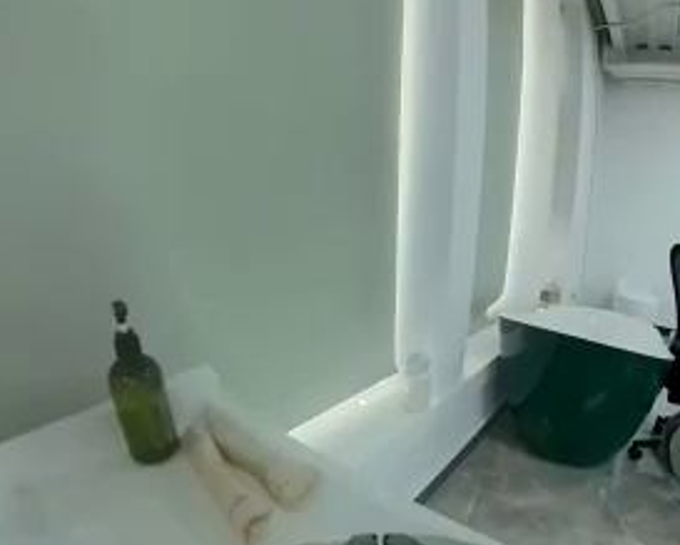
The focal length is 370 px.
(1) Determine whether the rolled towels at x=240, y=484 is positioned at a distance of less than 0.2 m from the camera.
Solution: no
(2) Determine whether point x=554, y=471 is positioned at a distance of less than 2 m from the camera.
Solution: yes
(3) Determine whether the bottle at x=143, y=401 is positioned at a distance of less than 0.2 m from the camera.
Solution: no
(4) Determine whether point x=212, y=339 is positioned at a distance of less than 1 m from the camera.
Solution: yes
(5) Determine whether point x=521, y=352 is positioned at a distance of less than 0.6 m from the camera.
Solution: no
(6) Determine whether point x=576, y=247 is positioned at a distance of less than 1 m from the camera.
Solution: no
